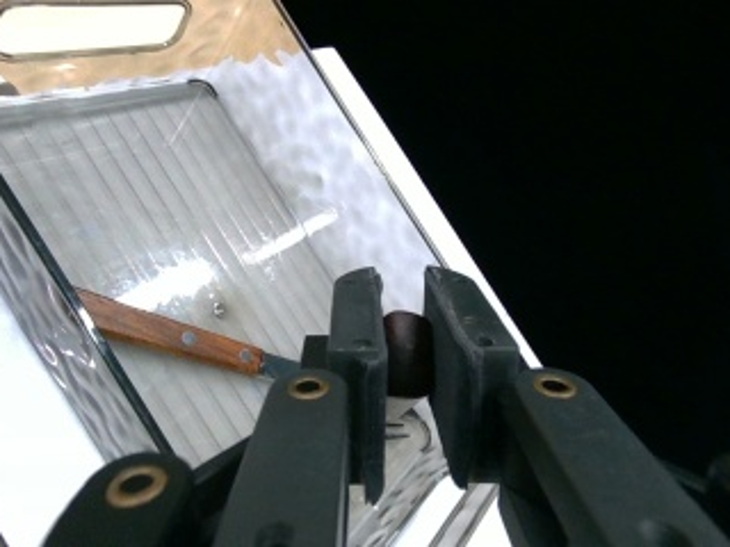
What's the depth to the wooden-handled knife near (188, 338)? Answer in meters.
Roughly 0.215 m
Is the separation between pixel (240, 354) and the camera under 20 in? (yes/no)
Yes
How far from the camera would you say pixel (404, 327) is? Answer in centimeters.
Roughly 9.8 cm
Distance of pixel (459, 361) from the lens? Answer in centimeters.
Roughly 7.8 cm
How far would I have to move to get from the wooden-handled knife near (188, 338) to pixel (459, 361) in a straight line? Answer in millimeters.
Roughly 166 mm
